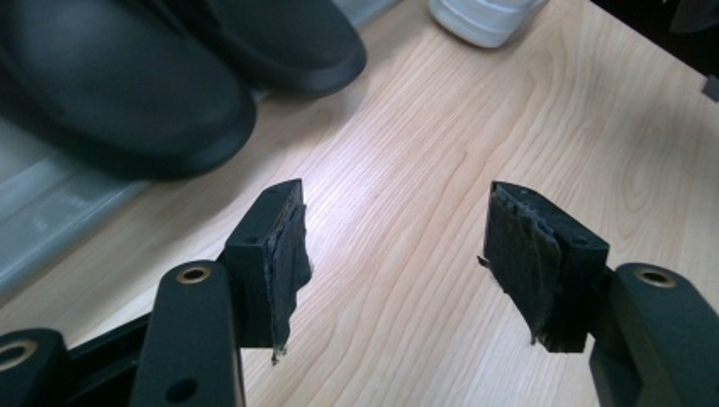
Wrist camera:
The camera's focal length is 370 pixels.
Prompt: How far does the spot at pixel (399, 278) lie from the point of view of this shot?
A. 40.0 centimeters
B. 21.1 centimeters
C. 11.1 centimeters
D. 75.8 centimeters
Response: B

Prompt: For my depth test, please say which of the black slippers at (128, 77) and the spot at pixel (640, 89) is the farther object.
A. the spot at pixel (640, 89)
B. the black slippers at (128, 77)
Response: A

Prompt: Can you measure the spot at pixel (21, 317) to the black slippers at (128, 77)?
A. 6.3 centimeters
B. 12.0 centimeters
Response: B

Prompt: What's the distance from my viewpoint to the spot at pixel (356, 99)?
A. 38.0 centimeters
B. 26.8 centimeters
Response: B

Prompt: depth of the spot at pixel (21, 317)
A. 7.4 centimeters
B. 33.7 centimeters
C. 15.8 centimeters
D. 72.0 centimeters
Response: C

